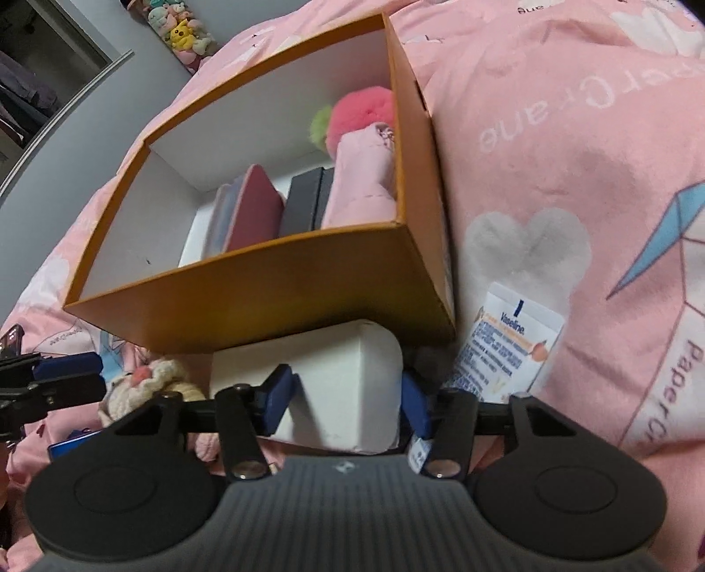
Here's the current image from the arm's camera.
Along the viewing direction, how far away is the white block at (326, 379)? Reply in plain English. Roughly 136 mm from the viewpoint.
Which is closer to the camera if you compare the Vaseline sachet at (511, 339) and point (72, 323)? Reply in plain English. The Vaseline sachet at (511, 339) is in front.
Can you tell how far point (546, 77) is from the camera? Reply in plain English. Its depth is about 123 mm.
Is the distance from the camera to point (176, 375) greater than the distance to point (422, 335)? Yes.
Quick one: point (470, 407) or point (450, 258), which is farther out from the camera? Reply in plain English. Point (450, 258) is further away.
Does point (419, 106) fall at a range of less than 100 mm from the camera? No.
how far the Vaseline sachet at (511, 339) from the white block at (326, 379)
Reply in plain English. They're about 83 mm apart.
